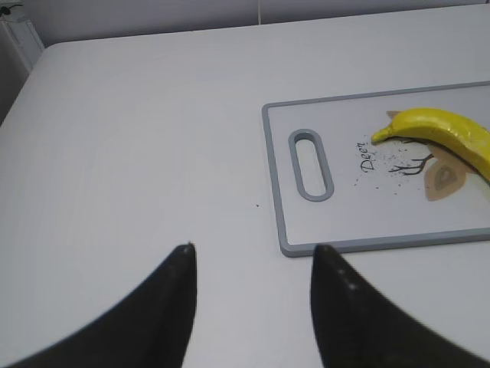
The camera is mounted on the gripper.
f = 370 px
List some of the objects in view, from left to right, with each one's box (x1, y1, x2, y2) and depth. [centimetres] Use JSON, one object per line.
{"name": "white cutting board", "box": [263, 83, 490, 256], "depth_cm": 40.0}
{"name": "yellow banana", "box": [371, 108, 490, 180], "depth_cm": 40.5}

